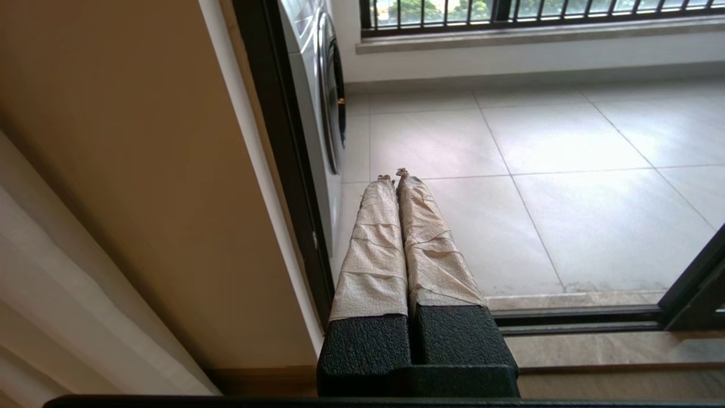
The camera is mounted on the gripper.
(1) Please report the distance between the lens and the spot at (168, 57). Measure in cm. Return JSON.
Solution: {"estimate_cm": 41.8}
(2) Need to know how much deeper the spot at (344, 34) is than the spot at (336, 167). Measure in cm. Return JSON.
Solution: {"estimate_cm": 86.5}
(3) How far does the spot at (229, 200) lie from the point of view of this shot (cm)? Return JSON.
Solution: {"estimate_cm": 56.4}
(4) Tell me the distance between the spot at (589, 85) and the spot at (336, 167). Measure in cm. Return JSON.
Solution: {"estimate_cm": 180.9}
